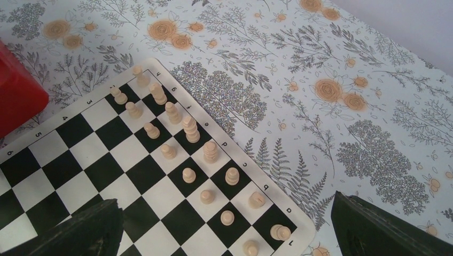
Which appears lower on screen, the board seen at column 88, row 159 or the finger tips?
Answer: the finger tips
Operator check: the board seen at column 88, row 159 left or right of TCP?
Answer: left
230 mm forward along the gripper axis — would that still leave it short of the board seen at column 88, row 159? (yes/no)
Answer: no
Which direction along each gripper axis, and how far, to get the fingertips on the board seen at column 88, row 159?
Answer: left: 183 mm; down: 86 mm; forward: 168 mm
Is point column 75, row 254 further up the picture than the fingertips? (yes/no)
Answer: no
